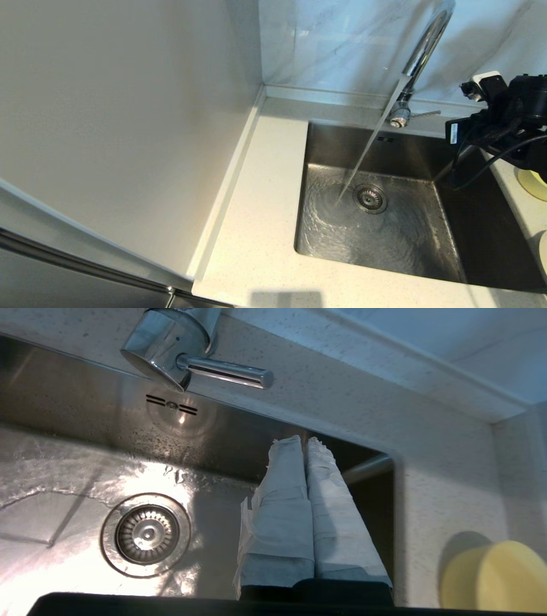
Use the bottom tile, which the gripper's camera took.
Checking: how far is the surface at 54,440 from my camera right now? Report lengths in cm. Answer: 38.2 centimetres
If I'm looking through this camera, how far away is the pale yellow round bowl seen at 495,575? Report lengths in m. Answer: 0.298 metres
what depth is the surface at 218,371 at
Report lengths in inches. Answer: 7.1 inches
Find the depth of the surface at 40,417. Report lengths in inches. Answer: 13.0 inches
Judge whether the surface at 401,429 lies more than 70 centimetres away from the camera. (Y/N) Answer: N
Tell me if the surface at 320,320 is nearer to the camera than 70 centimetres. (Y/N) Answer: Y
